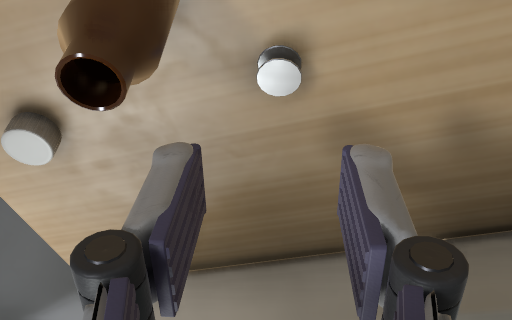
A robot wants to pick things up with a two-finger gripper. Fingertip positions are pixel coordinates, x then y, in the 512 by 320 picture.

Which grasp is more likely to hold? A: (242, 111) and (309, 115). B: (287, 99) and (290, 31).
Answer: B

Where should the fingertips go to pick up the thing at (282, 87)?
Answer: [[235, 66], [324, 68]]

